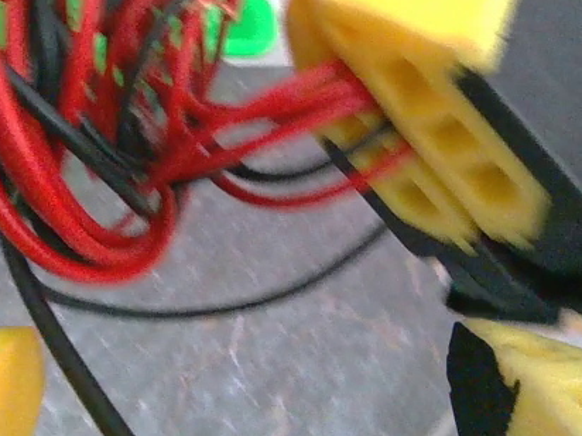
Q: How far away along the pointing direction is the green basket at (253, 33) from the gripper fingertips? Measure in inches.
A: 15.4
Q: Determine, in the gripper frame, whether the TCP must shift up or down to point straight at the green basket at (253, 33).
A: down
